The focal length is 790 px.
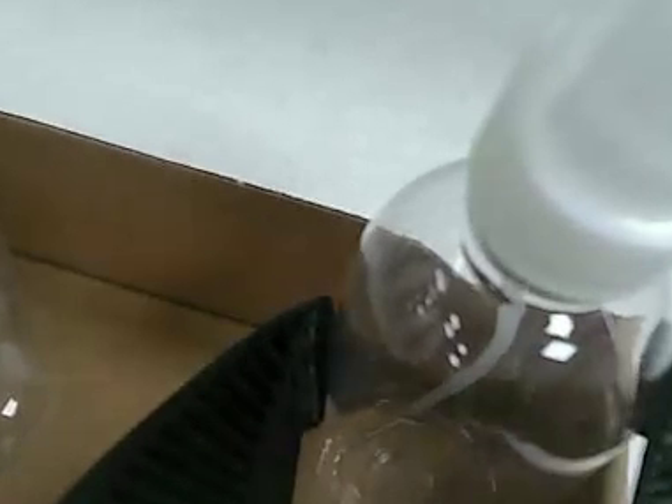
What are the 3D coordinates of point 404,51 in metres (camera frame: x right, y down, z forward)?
(0.022, -0.063, 0.249)

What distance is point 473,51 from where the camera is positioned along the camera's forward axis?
254 millimetres

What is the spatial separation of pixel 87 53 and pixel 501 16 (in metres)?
0.13

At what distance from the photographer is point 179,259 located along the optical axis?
0.18 metres

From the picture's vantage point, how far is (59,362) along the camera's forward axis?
0.18 metres

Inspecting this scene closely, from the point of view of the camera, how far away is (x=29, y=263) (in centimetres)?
19.2

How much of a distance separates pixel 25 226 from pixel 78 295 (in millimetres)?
19

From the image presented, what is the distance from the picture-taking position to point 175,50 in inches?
9.32

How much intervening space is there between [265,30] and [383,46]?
0.121 ft

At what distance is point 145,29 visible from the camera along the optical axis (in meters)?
0.24

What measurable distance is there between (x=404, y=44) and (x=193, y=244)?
11.4cm

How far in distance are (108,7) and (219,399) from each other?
0.560 feet

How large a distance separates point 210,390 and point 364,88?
147mm

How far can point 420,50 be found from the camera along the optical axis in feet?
0.82

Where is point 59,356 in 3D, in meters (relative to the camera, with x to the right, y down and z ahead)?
(-0.060, 0.023, 0.180)

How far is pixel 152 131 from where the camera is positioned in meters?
0.22

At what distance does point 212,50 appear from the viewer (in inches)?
9.40

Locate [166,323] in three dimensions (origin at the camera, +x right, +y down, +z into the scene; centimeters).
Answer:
(-3.9, 1.6, 18.8)
